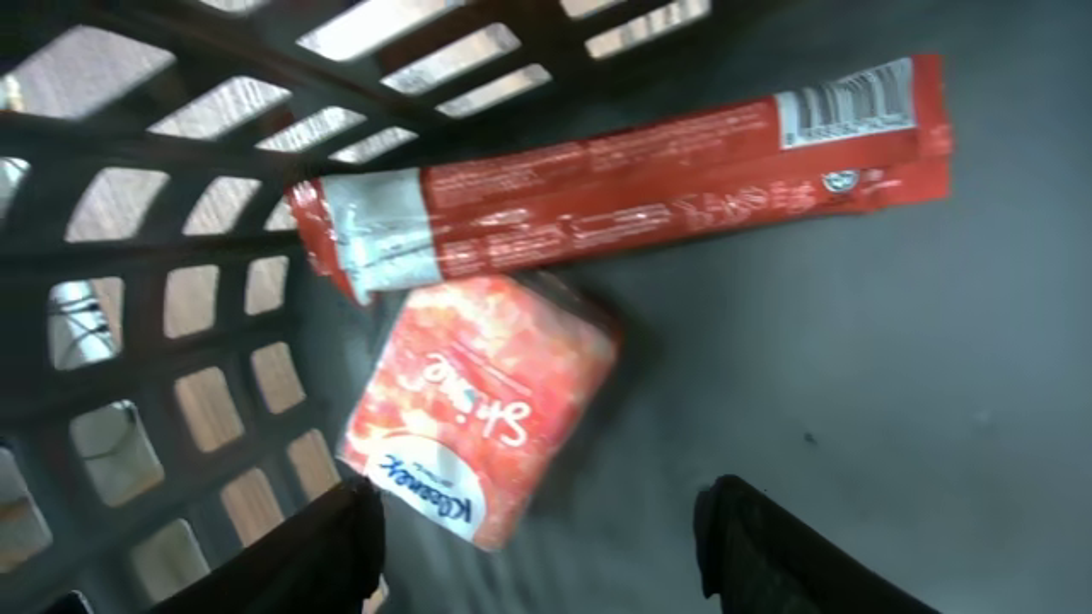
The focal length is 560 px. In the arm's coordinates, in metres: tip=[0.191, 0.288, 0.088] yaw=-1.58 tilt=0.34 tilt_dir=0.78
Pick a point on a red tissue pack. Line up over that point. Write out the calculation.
Red tissue pack: pixel (487, 401)
Going straight down, the gripper lands at: (589, 401)
Gap right in the image: about -0.026 m
Gap up in the image: about -0.001 m
Image right, in the arm's axes = (cos(yaw), sin(yaw)) = (cos(-1.58), sin(-1.58)) = (-0.009, -1.000)
Image up, in the arm's axes = (-sin(yaw), cos(yaw)) = (1.000, -0.009)
Move = gap right * image right + gap up * image up = -0.026 * (-0.009, -1.000) + (-0.001) * (1.000, -0.009) = (-0.001, 0.026) m
Goal = tip + move = (0.191, 0.288) + (-0.001, 0.026) = (0.190, 0.314) m
Length of the move = sqrt((-0.001)^2 + 0.026^2) = 0.026 m
Lined up to begin with (within 0.02 m)? 0.026 >= 0.02, so no
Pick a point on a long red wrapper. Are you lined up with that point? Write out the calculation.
Long red wrapper: pixel (632, 162)
Going straight down, the gripper lands at: (589, 401)
Gap right in the image: about 0.007 m
Gap up in the image: about 0.058 m
Image right, in the arm's axes = (cos(yaw), sin(yaw)) = (cos(-1.58), sin(-1.58)) = (-0.009, -1.000)
Image up, in the arm's axes = (-sin(yaw), cos(yaw)) = (1.000, -0.009)
Move = gap right * image right + gap up * image up = 0.007 * (-0.009, -1.000) + 0.058 * (1.000, -0.009) = (0.058, -0.008) m
Goal = tip + move = (0.191, 0.288) + (0.058, -0.008) = (0.249, 0.280) m
Length of the move = sqrt(0.058^2 + (-0.008)^2) = 0.059 m
Lined up (within 0.02 m)? 0.059 >= 0.02, so no
